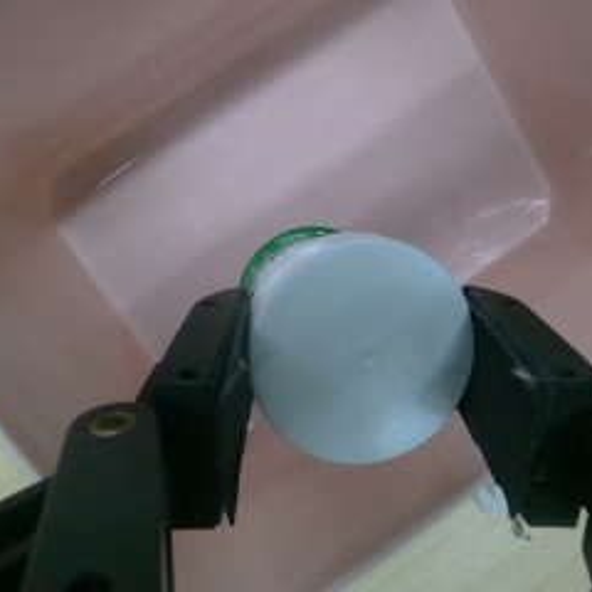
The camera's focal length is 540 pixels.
### From this photo, how wide is the small round container located at x=358, y=321?
1.5in.

### How far back from the lens is the small round container located at x=358, y=321?
3.7in.

